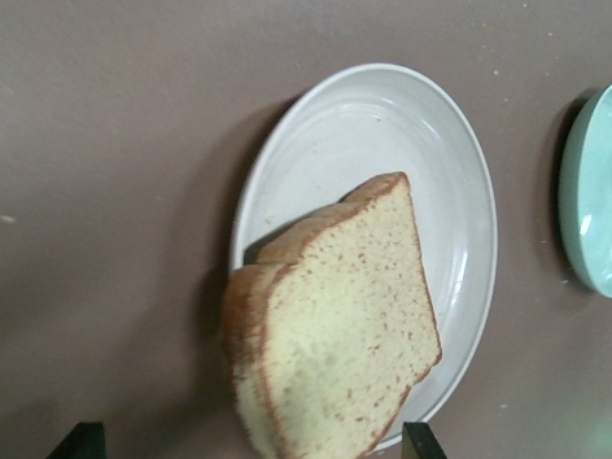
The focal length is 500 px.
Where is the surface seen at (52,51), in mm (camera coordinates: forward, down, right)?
(180, -65, -92)

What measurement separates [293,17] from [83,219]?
144 mm

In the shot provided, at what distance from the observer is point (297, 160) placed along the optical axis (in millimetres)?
247

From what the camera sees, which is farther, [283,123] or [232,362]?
[283,123]

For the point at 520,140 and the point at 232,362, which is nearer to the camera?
the point at 232,362

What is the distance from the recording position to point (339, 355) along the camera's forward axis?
0.224 meters

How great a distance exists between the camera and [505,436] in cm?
40.5

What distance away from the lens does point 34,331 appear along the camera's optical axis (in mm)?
178

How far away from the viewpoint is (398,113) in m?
0.290

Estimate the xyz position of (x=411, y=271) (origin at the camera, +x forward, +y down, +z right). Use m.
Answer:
(0.273, 0.023, 0.057)

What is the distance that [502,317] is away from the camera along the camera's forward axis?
395mm

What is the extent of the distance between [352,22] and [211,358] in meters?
0.193

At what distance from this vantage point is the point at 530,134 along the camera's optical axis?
0.412 metres

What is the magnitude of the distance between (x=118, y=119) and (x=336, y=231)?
0.103m

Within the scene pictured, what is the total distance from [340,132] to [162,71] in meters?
0.098

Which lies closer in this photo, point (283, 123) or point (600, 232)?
point (283, 123)

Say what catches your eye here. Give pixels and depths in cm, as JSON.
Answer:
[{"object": "slice", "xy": [337, 328], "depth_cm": 22.5}]

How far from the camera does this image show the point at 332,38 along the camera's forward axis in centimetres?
27.0
